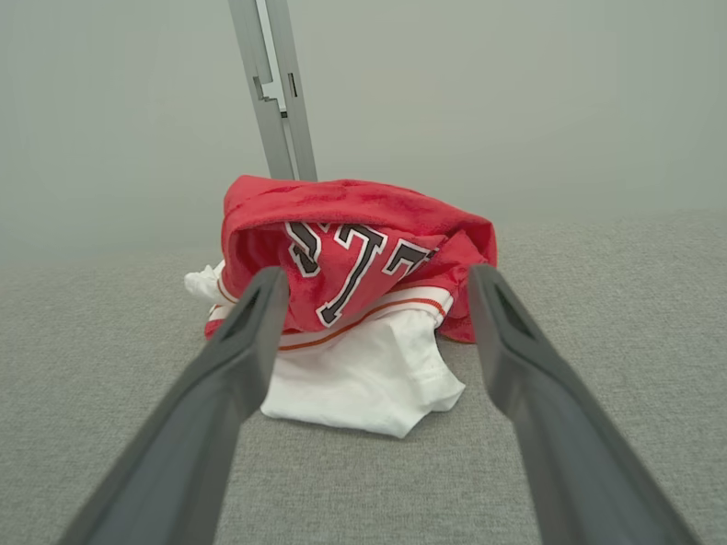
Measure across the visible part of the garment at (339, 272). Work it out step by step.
Physical span ≈ 13.3 cm
Endpoints: (316, 421), (354, 180)
Span in pixels = sqrt((354 - 316)^2 + (421 - 180)^2) = 244 px
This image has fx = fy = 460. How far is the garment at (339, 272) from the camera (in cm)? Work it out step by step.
Distance = focal length * physical span / span in pixels = 460 * 13.3 / 244 = 25.1 cm
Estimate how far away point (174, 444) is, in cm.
6.4
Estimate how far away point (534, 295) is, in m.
0.333
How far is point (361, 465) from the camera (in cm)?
22.6
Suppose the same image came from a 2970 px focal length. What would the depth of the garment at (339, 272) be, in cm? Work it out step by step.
Distance = focal length * physical span / span in pixels = 2970 * 13.3 / 244 = 161.9 cm
